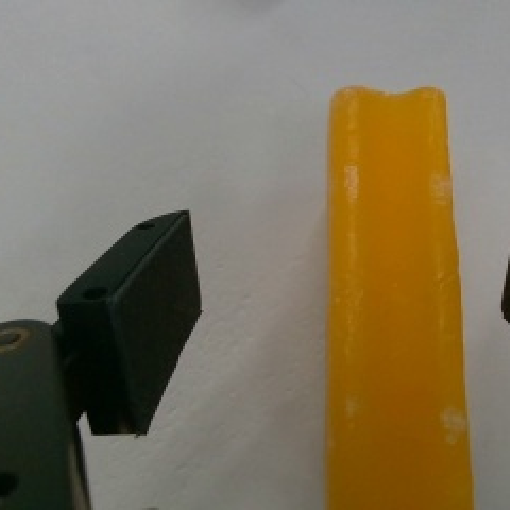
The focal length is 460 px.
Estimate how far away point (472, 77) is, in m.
0.195
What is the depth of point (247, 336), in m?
0.164
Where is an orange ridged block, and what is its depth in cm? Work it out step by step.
Position in the image: (398, 415)
Endpoints: (330, 298), (460, 298)
Size in the image = 460 - 330 = 130 px
Actual size ≈ 2.9 cm
Distance = focal length * actual size / size in the image = 460 * 2.9 / 130 = 10.3 cm
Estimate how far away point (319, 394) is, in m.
0.159
